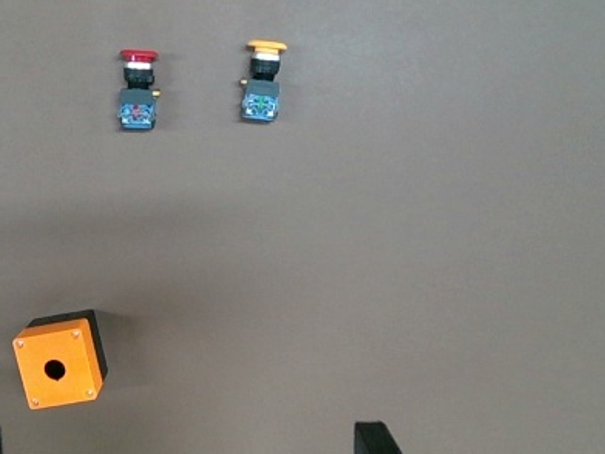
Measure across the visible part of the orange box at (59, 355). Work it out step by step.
Actual size ≈ 9.2 cm
Opposite edges: (50, 317), (71, 402)
Size in the image = √((71 − 50)² + (402 − 317)²) = 88 px
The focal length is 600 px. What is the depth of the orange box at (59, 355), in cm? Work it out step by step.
Depth = focal length × actual size ÷ size in the image = 600 × 9.2 ÷ 88 = 62.7 cm
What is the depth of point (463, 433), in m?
0.677
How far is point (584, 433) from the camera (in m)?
0.675
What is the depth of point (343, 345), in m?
0.661
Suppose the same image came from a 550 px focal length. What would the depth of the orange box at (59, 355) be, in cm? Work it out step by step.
Depth = focal length × actual size ÷ size in the image = 550 × 9.2 ÷ 88 = 57.5 cm
